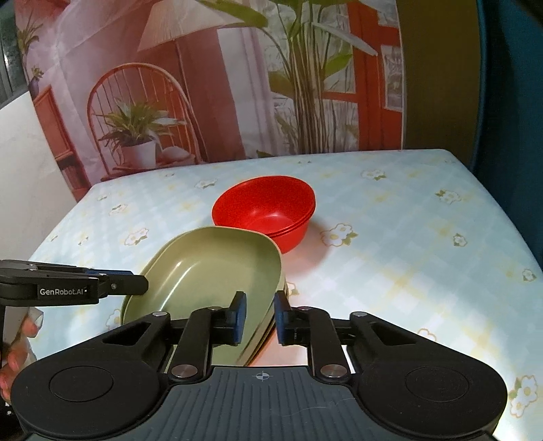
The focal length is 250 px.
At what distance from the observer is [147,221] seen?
41.8 cm

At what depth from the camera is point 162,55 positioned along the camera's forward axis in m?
0.476

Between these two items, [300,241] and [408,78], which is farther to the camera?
[408,78]

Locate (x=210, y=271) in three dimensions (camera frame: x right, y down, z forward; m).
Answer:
(-0.045, 0.032, 0.225)

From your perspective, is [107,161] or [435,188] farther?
[107,161]

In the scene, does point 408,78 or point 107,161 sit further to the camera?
point 107,161

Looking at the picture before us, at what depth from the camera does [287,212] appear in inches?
12.74

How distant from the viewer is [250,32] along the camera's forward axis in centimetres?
41.4

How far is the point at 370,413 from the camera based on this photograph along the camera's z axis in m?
0.041

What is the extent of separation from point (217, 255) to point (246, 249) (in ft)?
0.108

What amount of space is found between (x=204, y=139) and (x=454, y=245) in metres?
0.614

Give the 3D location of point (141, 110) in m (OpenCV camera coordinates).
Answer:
(-0.332, -0.355, 0.593)

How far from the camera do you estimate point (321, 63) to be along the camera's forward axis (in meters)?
0.430

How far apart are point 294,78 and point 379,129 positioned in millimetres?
222

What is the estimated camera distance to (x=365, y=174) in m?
0.406

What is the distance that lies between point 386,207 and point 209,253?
0.251 m

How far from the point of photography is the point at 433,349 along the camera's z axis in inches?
2.25

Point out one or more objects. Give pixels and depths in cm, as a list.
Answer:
- red bowls (265,207): 33.6 cm
